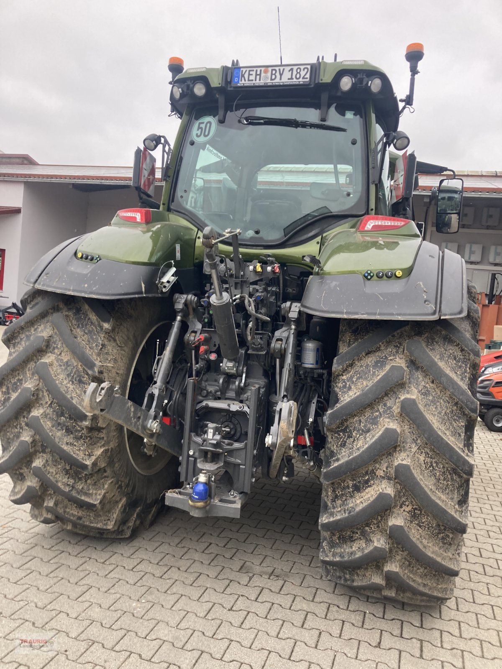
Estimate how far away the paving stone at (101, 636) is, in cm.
208.4
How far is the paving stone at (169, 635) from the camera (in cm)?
211.1
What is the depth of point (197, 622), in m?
2.182
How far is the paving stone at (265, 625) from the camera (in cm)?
220.3
